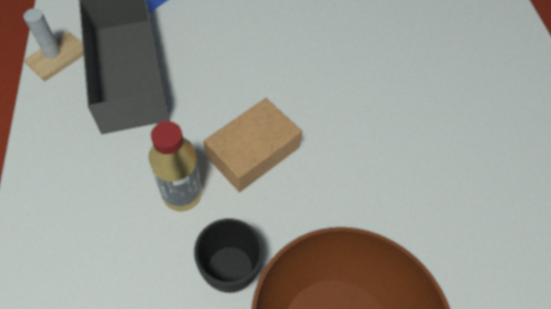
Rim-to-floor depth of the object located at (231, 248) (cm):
5.6 cm
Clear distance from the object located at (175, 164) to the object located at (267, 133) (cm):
2.8 cm
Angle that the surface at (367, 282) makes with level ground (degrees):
52 deg
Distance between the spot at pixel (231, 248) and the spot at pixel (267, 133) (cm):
13.8 cm
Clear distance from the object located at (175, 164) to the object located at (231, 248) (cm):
5.2 cm
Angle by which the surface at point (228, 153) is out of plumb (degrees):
90 deg
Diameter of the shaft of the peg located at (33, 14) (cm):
2.4 cm
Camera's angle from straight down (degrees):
31 deg
